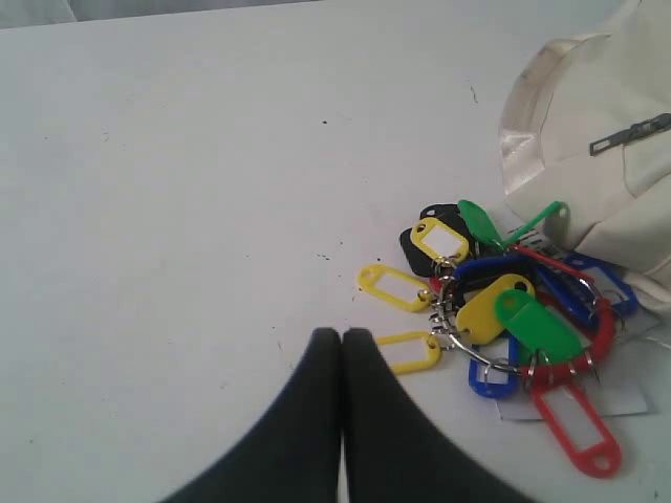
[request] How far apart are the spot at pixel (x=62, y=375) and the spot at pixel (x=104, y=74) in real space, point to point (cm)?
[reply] roughly 39 cm
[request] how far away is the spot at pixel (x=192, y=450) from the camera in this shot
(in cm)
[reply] Close to 24 cm.
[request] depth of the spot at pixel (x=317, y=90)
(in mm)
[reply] The spot at pixel (x=317, y=90) sits about 491 mm away.
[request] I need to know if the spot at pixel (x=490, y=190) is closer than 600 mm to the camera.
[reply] yes
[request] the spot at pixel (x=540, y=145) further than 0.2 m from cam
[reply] yes
